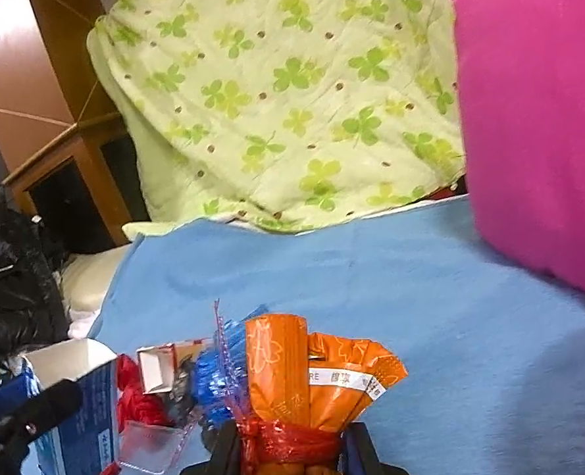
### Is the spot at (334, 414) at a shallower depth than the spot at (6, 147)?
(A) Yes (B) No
A

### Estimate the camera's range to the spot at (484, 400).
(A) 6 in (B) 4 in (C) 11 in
C

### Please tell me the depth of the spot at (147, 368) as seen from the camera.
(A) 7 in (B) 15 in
B

